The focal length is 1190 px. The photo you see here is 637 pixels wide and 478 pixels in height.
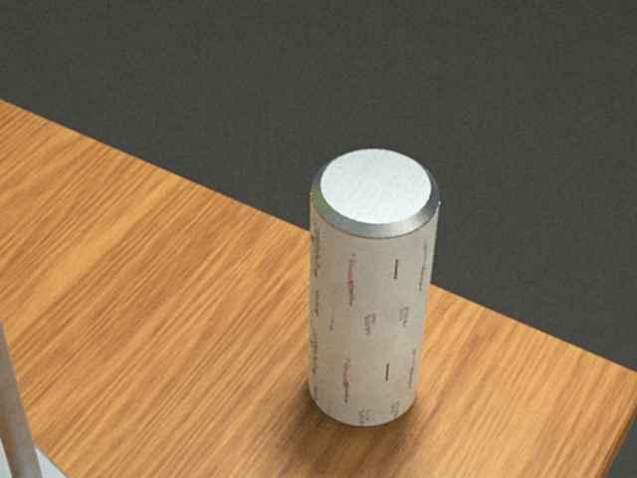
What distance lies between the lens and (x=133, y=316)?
612 mm

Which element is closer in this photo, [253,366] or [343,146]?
[253,366]

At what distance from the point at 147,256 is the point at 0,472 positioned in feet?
0.510

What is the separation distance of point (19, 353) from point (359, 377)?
0.179m

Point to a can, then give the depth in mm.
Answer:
(369, 284), 490 mm

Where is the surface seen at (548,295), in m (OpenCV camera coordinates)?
(0.306, 0.075, 1.578)

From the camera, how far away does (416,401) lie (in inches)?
22.67

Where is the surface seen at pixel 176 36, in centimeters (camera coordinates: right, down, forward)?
(-23.7, -33.8, 198.2)

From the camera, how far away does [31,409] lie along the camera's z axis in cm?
56.9

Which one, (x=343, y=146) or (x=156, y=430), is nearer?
(x=156, y=430)

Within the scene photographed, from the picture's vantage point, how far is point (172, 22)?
6.595 ft

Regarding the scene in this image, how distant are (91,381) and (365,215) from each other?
187 millimetres

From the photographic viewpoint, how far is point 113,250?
646mm

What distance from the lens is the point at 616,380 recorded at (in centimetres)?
58.7

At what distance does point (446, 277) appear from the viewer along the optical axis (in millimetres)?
1599

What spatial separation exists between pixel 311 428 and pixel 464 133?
4.243ft

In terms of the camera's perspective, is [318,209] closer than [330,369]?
Yes

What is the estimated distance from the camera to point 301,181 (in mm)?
1731
